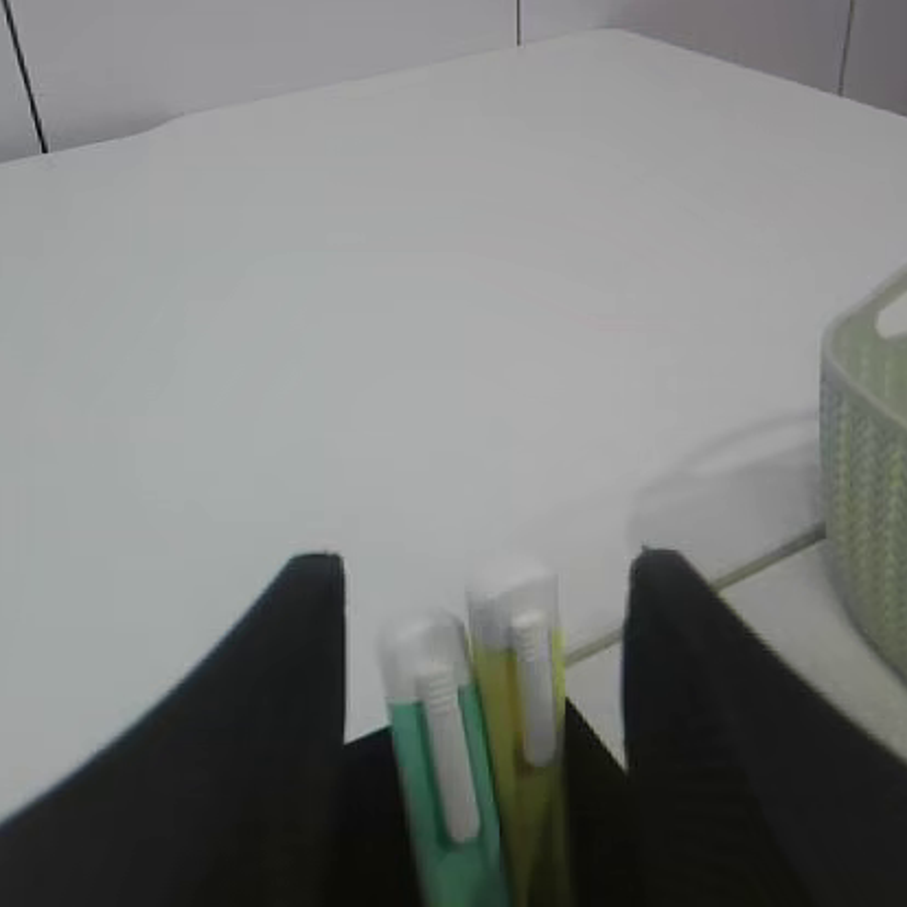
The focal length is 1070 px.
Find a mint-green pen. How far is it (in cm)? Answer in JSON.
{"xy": [423, 653], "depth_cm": 17.7}
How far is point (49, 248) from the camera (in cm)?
61.8
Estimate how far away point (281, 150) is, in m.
0.744
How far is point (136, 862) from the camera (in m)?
0.065
